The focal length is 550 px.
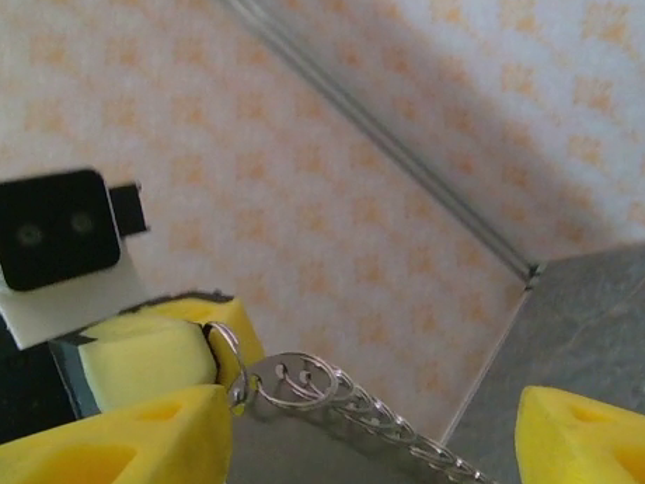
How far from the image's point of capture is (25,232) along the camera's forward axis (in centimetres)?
20.8

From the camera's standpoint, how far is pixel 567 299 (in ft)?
2.509

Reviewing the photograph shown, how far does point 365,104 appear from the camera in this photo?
0.887 m

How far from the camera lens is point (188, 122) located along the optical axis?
0.827m

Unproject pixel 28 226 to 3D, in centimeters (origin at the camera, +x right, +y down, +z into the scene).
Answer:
(-10.6, -0.6, 20.8)

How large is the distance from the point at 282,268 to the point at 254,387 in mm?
691

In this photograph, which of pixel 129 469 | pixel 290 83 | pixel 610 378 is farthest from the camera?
pixel 290 83

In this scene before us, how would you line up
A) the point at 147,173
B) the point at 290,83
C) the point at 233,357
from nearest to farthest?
the point at 233,357 → the point at 147,173 → the point at 290,83

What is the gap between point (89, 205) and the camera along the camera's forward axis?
0.726 feet

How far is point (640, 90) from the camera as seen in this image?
54.0cm

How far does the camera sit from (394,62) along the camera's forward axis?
76.4cm

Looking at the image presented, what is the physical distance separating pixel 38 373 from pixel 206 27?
0.762 m

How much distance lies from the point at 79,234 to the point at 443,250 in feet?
2.523

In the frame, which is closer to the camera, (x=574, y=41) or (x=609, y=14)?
(x=609, y=14)

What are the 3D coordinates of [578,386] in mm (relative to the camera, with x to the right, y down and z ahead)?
(300, 170, 628)

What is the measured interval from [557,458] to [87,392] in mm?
133

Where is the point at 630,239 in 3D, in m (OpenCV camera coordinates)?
(0.431, -0.003, 0.731)

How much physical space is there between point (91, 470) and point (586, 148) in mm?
697

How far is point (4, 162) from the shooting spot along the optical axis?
0.751 m

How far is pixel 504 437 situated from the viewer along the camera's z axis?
68.1cm

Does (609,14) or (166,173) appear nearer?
(609,14)

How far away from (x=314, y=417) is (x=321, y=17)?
2.431 ft
